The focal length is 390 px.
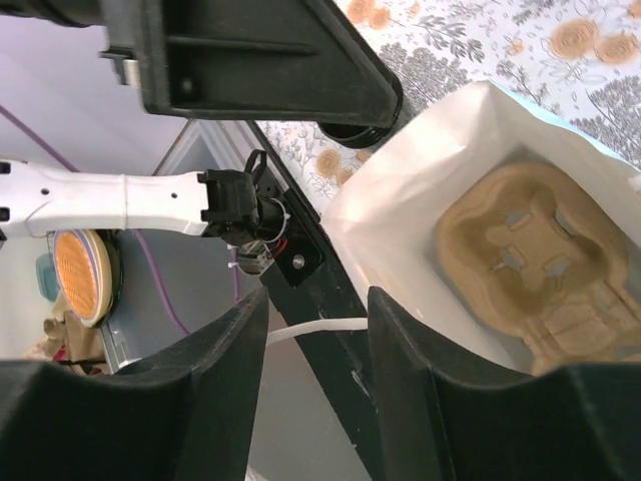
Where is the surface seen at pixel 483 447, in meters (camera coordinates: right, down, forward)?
(0.021, 0.026, 0.049)

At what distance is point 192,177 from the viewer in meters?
0.453

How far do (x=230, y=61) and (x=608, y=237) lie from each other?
21.9cm

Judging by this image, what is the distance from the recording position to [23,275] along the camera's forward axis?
2.387 metres

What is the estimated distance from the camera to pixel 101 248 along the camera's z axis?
759 mm

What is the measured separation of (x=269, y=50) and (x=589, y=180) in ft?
0.550

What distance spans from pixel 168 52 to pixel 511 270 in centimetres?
26.6

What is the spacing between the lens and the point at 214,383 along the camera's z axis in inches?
2.88

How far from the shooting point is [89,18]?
0.509 ft

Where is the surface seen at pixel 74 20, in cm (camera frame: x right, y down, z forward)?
(-10.0, -9.1, 15.9)

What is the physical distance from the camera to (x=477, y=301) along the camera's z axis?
0.279 meters

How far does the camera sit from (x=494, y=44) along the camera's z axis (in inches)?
17.02

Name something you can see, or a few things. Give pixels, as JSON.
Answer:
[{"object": "white cord handle", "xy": [314, 328]}]

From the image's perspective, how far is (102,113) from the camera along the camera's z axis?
648 mm

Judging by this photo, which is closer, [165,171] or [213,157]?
[213,157]

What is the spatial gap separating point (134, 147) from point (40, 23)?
24.7 centimetres
